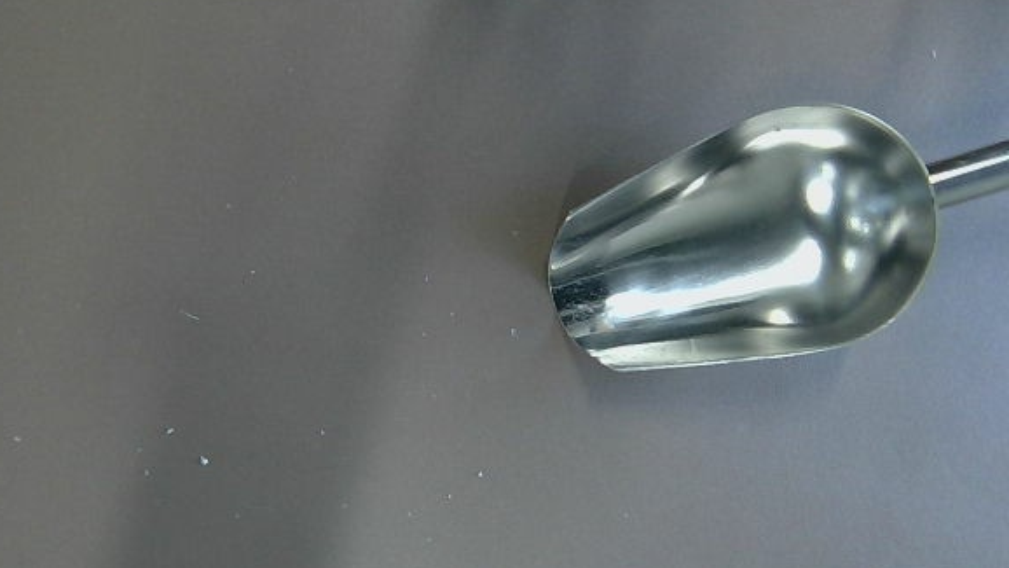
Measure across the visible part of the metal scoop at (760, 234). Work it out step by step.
Physical span: about 15.1 cm
Opposite edges: (550, 256), (937, 216)
Span in pixels = sqrt((937 - 550)^2 + (256 - 216)^2) = 389 px
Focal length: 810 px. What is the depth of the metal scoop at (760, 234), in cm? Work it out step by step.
Distance = focal length * physical span / span in pixels = 810 * 15.1 / 389 = 31.4 cm
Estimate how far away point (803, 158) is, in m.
0.316
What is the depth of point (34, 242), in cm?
34.4
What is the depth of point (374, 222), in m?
0.346
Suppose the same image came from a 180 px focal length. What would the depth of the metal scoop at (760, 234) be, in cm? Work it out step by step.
Distance = focal length * physical span / span in pixels = 180 * 15.1 / 389 = 7.0 cm
